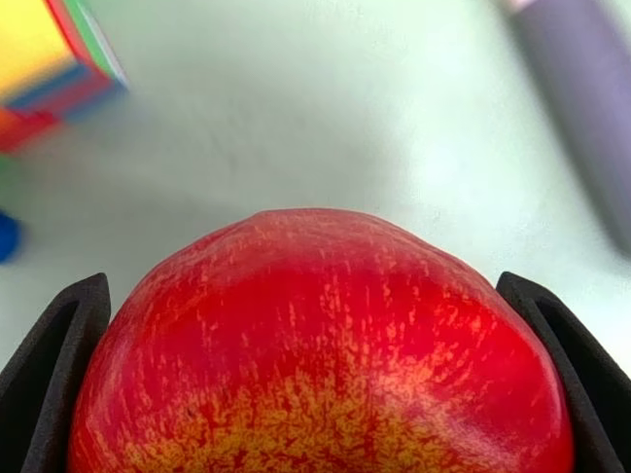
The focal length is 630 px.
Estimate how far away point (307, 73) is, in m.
0.167
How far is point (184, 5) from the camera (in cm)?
16.3
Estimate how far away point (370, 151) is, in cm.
17.2
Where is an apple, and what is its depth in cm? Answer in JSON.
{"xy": [319, 454], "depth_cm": 7.3}
